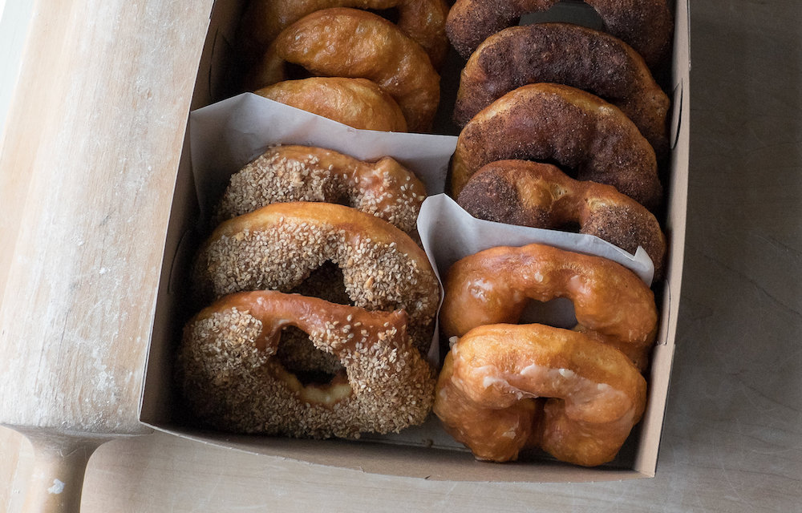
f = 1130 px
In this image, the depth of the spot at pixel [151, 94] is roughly 47.4 cm.
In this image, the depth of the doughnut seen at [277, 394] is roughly 44.0 cm.
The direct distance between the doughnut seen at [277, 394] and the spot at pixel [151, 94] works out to 14.0 cm.
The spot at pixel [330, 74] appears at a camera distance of 46.7 cm.
